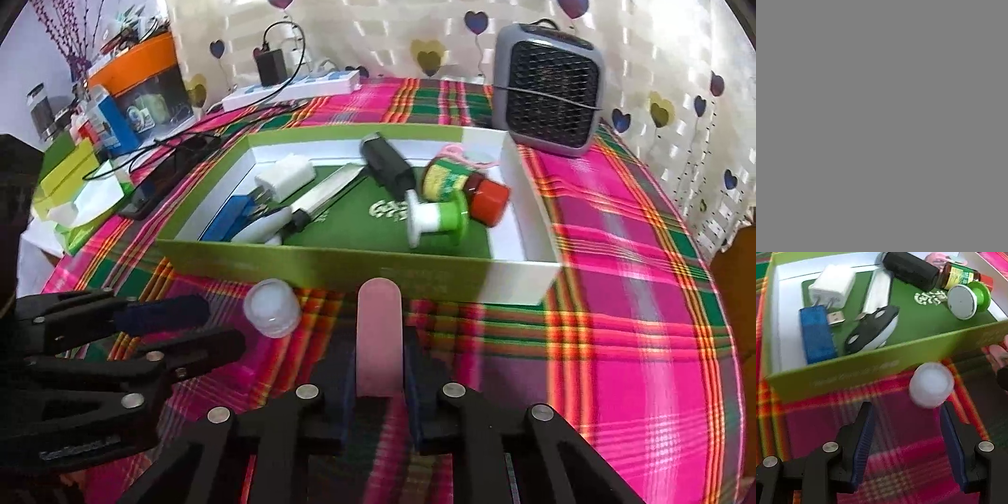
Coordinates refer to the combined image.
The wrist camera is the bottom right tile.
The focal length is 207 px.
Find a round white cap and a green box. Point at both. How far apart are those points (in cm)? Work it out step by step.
Round white cap: pixel (931, 384), depth: about 12.7 cm
Green box: pixel (872, 366), depth: about 12.2 cm
Offset in the image plane: about 3.8 cm
Depth offset = 12.7 - 12.2 = 0.5 cm
Straight-line distance = sqrt(offset in the image plane^2 + depth offset^2) = sqrt(3.8^2 + 0.5^2) = 3.8 cm
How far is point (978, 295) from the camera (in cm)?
18.6
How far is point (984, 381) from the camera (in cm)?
15.9
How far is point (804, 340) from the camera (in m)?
0.13
